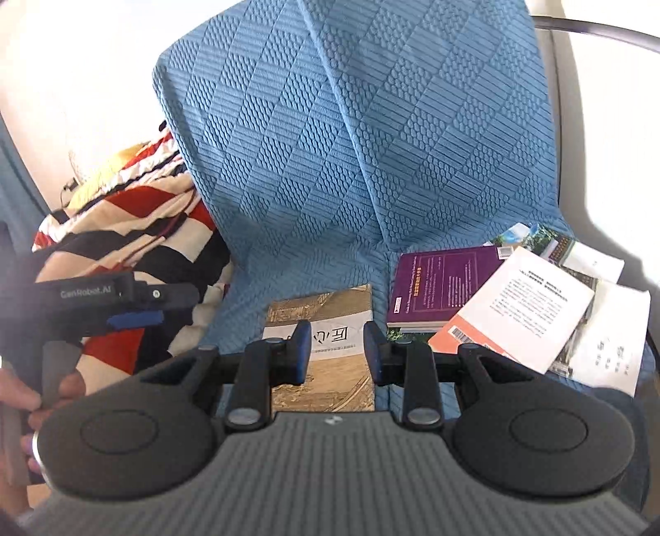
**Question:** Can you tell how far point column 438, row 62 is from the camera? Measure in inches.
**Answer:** 14.0 in

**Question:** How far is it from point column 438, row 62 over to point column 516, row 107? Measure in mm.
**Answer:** 139 mm

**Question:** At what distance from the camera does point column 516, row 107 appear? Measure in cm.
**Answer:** 36.8 cm

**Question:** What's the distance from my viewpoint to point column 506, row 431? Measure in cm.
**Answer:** 4.7 cm

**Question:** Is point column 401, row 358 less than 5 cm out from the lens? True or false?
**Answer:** false

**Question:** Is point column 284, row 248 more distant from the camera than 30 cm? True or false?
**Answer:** true

